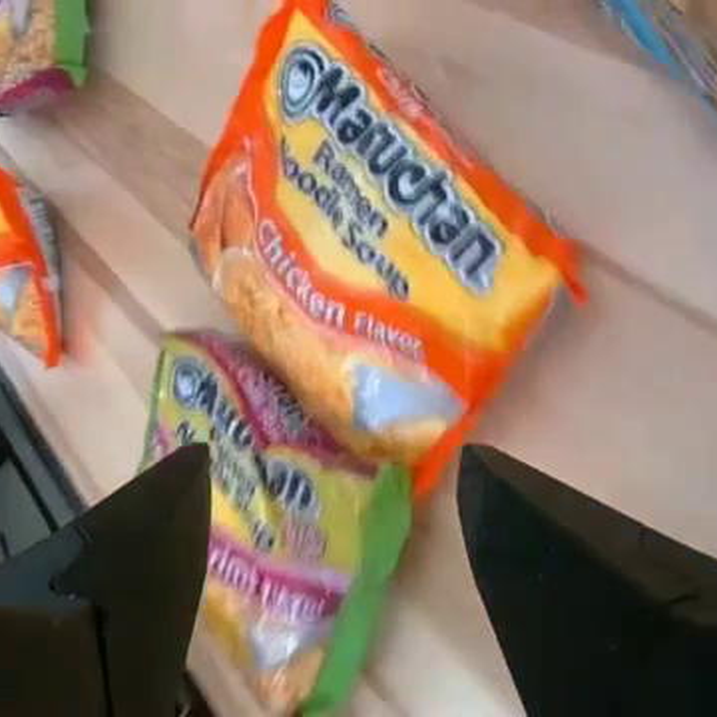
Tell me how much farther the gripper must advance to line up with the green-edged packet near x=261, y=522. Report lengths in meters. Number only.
0.093
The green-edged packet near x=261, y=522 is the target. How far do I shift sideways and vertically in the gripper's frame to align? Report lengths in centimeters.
1.7 to the left; 7.3 down
